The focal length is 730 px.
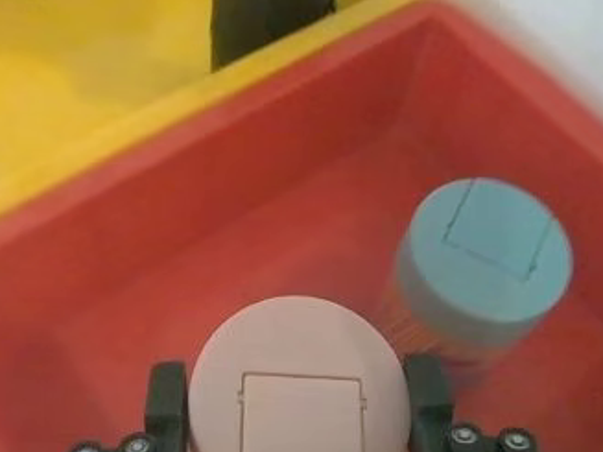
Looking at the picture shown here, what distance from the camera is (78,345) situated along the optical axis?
0.889 ft

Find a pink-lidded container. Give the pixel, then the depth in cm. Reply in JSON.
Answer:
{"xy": [294, 428], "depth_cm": 15.7}

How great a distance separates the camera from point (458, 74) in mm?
294

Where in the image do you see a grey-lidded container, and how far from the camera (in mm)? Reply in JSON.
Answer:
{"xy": [485, 251], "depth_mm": 216}

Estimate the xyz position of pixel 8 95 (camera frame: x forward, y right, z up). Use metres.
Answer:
(0.331, -0.136, 0.061)

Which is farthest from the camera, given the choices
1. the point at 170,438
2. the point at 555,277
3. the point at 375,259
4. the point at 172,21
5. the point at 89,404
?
the point at 172,21

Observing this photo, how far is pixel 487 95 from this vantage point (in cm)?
28.8

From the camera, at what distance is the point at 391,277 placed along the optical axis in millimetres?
236

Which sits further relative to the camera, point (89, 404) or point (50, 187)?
point (89, 404)

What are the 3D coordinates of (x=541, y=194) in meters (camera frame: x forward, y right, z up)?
(0.290, 0.094, 0.012)

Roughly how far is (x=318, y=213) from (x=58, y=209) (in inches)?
4.79

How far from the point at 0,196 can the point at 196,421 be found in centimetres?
11.1

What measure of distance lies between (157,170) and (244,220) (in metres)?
0.07

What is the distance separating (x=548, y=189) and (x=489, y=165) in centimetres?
2.8

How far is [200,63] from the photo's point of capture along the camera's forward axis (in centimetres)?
35.1

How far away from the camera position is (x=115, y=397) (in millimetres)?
263

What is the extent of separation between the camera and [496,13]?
1.005 ft

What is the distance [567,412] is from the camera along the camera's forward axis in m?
0.28

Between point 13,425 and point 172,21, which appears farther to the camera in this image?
point 172,21
